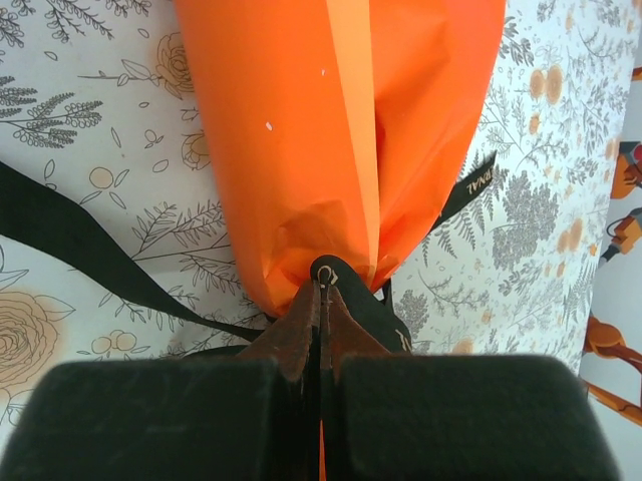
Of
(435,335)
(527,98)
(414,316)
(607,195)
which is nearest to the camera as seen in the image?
(414,316)

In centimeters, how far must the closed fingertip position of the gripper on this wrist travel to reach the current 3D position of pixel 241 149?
6.3

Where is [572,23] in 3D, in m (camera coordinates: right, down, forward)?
(0.274, -0.234, 0.418)

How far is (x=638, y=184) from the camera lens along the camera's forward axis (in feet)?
2.059

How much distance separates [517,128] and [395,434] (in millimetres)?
420

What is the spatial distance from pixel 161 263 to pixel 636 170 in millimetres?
747

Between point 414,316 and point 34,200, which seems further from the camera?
point 414,316

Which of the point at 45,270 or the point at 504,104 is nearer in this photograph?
the point at 45,270

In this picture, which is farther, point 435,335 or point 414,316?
point 435,335

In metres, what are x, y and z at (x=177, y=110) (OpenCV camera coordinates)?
(-0.065, -0.061, 0.182)

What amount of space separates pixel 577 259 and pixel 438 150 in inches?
18.06

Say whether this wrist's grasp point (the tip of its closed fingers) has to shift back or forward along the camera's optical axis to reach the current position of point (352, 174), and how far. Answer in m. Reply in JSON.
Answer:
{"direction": "forward", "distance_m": 0.020}

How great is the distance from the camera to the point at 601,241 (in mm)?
610

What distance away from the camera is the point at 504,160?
37.7 centimetres

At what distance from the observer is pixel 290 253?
0.177 m

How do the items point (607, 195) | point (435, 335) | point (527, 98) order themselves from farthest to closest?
point (607, 195), point (527, 98), point (435, 335)

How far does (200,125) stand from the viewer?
0.190 meters

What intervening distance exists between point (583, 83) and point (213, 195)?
1.583 ft

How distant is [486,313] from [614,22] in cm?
41.0

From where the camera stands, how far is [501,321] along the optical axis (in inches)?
17.03

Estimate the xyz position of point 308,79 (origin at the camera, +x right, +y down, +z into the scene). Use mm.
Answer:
(-3, -60, 146)

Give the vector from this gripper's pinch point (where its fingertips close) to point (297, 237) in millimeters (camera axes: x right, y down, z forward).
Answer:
(-10, -20, 24)

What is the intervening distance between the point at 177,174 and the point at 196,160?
0.012 meters

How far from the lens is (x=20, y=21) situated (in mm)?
143

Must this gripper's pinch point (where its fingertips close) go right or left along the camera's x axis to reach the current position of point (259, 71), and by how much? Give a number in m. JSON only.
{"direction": "left", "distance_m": 0.022}

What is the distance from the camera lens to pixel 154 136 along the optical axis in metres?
0.178

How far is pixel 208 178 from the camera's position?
0.197 metres
